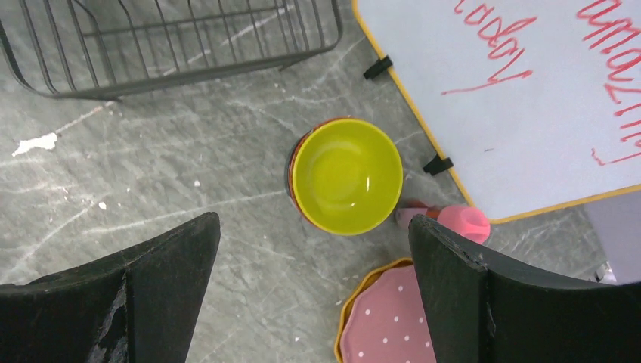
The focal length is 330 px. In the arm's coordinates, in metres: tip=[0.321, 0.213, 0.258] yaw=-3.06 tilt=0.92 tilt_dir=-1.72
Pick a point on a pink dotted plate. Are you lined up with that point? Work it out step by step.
Pink dotted plate: at (385, 333)
Spot straight below the gripper: (262, 198)
Offset right in the image ~ 0.151 m
Offset up in the image ~ -0.169 m
Image right, in the arm's axes = (cos(yaw), sin(yaw)) = (cos(-3.06), sin(-3.06)) = (-0.997, -0.082)
Image up, in the arm's axes = (-sin(yaw), cos(yaw)) = (0.082, -0.997)
Move = offset right * image right + offset up * image up = 0.151 * (-0.997, -0.082) + (-0.169) * (0.082, -0.997) = (-0.164, 0.156) m
New position = tip + move = (0.321, 0.213) + (-0.164, 0.156) = (0.157, 0.369) m
Length of the move = sqrt((-0.164)**2 + 0.156**2) = 0.226 m
Lined up (within 0.02 m)? 0.226 >= 0.02, so no
